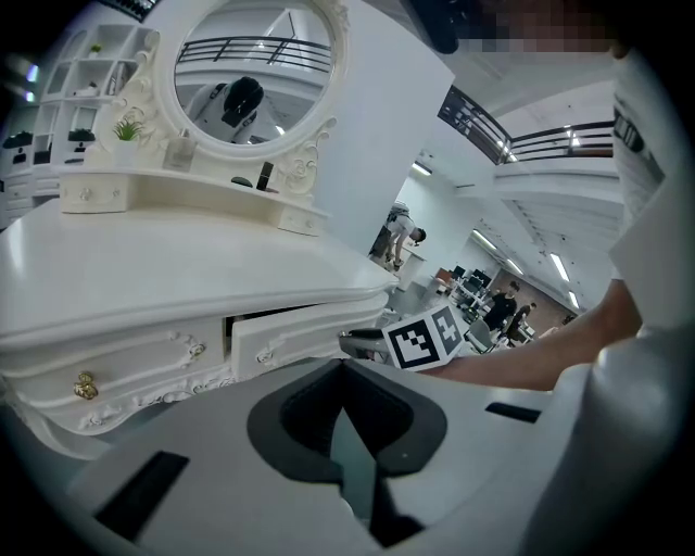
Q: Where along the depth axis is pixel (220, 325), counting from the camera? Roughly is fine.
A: The range from the camera to pixel (220, 325) is 18 cm.
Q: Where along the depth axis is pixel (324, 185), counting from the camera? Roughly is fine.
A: The range from the camera to pixel (324, 185) is 71 cm.
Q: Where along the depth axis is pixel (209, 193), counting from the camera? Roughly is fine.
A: The range from the camera to pixel (209, 193) is 29 cm.
